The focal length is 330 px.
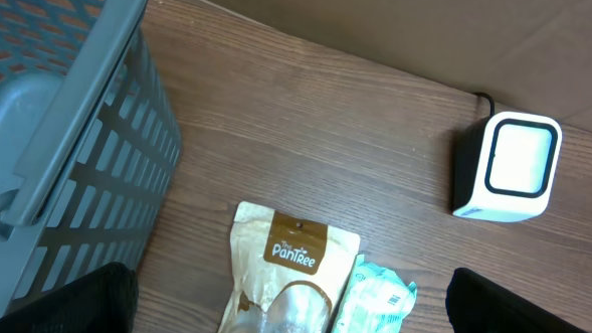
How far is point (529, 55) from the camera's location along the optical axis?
373 mm

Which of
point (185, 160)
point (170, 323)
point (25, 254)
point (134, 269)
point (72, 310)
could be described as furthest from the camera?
point (185, 160)

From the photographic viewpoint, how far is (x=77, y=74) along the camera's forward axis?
0.153m

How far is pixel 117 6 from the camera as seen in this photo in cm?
16.1

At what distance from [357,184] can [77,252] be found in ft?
1.023

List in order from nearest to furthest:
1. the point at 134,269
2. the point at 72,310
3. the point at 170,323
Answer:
the point at 72,310 < the point at 134,269 < the point at 170,323

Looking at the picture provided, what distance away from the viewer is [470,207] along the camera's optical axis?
38.4cm

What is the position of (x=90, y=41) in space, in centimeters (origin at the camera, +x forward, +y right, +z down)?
(15.6, -10.0, -6.1)

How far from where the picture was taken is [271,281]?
35.4cm

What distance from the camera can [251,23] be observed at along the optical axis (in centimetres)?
46.8

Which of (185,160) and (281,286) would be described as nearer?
(281,286)

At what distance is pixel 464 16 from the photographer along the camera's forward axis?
352mm

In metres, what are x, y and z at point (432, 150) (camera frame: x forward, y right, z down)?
(0.444, 0.185, -0.022)

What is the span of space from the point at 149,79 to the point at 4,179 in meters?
0.285

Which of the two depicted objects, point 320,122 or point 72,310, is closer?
point 72,310

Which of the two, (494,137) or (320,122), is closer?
(494,137)

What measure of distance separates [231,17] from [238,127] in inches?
6.60

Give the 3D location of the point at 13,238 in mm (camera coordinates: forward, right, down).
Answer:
(150, -134, 34)

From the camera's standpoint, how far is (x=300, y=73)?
0.456 meters

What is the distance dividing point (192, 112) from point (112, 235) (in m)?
0.215

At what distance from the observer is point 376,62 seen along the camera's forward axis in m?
0.469

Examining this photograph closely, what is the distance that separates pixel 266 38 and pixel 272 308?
1.162ft

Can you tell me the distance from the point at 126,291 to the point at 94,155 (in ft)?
0.439
